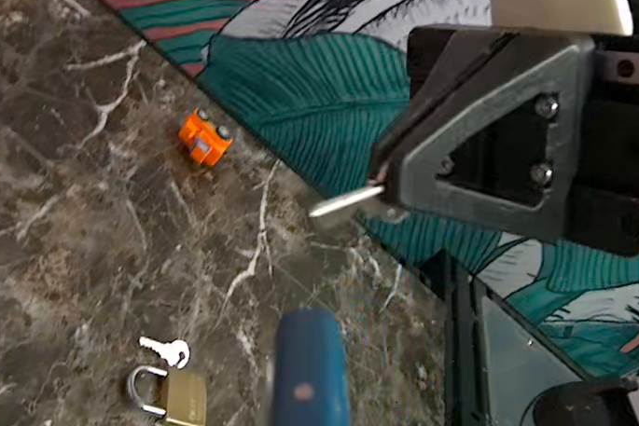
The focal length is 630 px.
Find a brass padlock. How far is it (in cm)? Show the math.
Pixel: (186, 388)
Edges: (129, 393), (206, 403)
Size in the image = sqrt((206 - 129)^2 + (403 - 393)^2) = 78 px
Physical size ≈ 4.7 cm
Distance = focal length * physical size / size in the image = 630 * 4.7 / 78 = 38.0 cm
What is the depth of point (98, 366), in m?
0.371
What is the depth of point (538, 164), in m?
0.209
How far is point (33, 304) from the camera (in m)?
0.369
